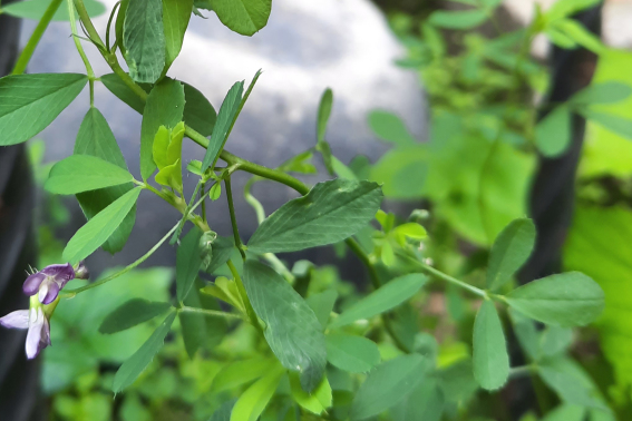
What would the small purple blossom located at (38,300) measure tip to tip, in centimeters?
1.6 centimeters

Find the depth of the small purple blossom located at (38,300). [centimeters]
18.1 centimeters

